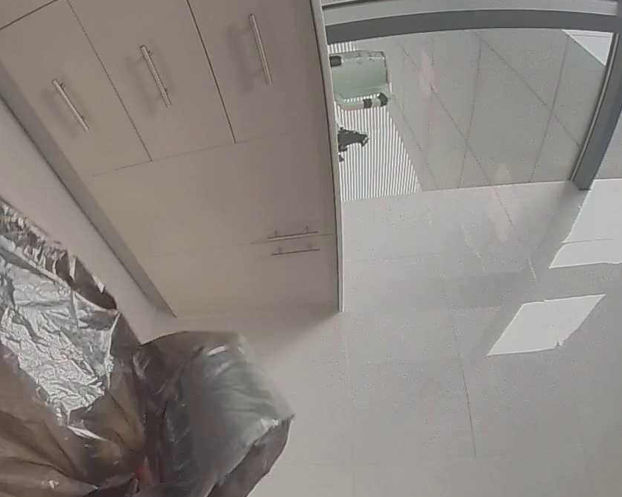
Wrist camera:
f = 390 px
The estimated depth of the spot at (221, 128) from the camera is 88.4 centimetres.
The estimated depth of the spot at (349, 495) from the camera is 109.2 centimetres.
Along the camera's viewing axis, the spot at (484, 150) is 173.7 centimetres out.
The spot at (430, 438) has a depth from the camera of 119.8 centimetres.
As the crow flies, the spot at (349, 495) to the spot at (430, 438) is 31.5 centimetres.
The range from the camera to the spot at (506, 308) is 148.9 centimetres.
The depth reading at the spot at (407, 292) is 156.3 centimetres.
